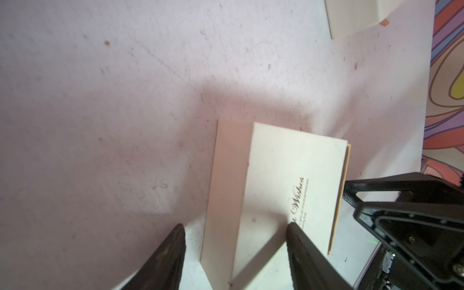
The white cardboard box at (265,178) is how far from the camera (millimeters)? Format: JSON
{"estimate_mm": 83}

